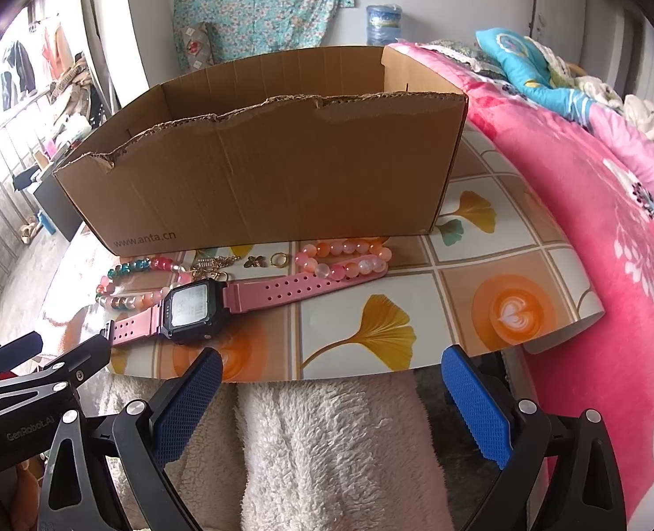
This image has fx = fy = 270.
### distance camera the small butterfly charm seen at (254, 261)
188 millimetres

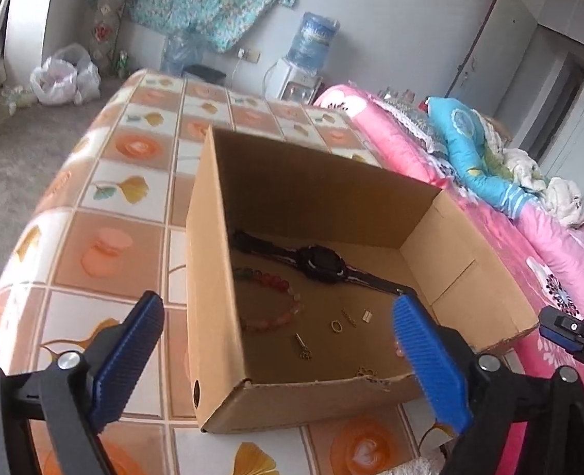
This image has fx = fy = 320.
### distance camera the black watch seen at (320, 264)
336 millimetres

